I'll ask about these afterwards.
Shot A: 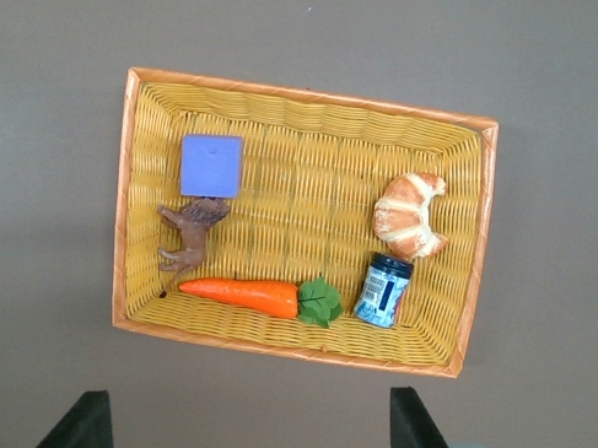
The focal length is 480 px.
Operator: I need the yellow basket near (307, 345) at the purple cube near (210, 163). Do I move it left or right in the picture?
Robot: left
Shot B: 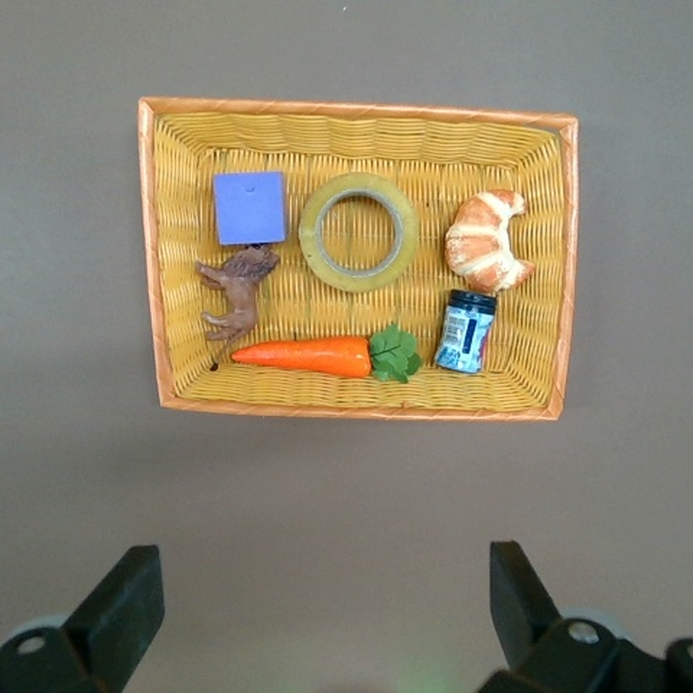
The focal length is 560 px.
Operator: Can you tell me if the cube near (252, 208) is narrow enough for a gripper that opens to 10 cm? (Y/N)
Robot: Y
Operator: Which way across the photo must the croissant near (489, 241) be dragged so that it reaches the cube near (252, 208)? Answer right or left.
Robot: left
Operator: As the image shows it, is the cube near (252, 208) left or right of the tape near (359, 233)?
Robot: left
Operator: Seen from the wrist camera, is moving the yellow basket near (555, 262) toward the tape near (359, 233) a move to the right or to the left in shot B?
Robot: left
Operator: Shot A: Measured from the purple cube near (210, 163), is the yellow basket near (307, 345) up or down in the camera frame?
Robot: down
